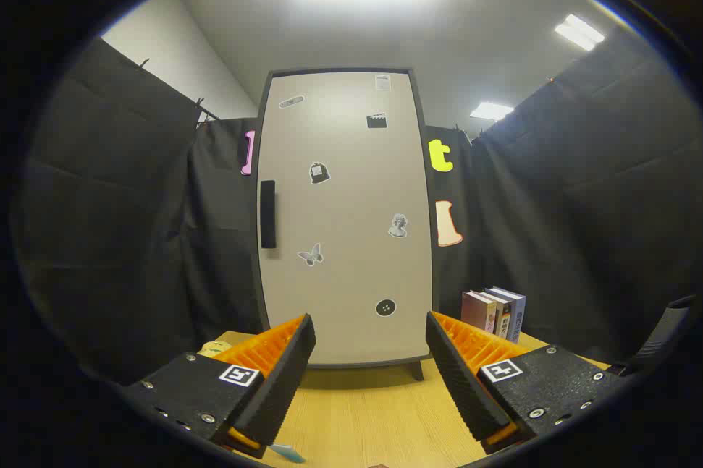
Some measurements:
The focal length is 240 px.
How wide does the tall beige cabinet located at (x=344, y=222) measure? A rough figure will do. 31 centimetres
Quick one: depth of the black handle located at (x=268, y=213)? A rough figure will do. 38 centimetres
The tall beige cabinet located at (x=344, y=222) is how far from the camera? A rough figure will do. 41 centimetres
